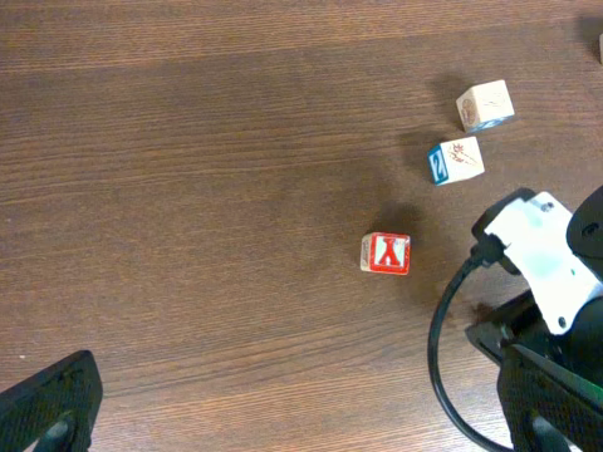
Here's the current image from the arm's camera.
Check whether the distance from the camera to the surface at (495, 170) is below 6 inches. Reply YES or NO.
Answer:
NO.
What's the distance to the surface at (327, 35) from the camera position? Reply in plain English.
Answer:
Seen from the camera, the surface at (327, 35) lies at a depth of 14 inches.
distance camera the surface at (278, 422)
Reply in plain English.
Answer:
The surface at (278, 422) is at a depth of 13 inches.
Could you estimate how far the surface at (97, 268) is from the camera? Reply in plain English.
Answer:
The surface at (97, 268) lies at roughly 13 inches from the camera.
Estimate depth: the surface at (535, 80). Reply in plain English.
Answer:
Relative to the camera, the surface at (535, 80) sits at a depth of 15 inches.
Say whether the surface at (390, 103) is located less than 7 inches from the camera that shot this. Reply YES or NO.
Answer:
NO.
